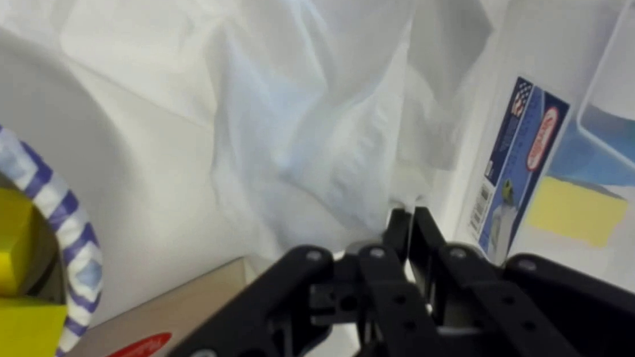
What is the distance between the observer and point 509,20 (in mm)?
188

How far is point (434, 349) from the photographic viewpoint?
0.254 feet

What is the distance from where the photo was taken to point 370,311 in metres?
0.10

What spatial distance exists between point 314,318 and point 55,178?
0.326ft

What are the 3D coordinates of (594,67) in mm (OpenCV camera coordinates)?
(131, -53, 197)

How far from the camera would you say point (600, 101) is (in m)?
0.19

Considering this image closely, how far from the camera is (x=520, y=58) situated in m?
0.20

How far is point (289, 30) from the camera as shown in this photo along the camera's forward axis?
16.1 centimetres

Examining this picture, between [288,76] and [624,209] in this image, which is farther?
[624,209]

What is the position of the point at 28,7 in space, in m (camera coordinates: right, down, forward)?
(-0.097, -0.057, 0.145)

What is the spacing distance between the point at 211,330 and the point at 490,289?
0.07 m

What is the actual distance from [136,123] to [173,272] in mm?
81

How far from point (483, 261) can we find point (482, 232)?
4.64 inches

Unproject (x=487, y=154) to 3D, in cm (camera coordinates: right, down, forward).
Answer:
(9.0, -1.3, 22.0)

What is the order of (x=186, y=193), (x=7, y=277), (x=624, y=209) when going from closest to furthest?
(x=7, y=277) < (x=186, y=193) < (x=624, y=209)

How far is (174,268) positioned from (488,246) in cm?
16.5

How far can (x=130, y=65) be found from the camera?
0.534ft

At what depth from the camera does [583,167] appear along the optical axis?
8.64 inches

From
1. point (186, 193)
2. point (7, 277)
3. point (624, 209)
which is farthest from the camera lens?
point (624, 209)

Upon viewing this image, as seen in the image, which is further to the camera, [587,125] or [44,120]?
[587,125]

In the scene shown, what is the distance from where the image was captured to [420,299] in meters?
0.10

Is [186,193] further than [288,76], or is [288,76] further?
[186,193]

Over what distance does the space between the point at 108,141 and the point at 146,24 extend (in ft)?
0.16
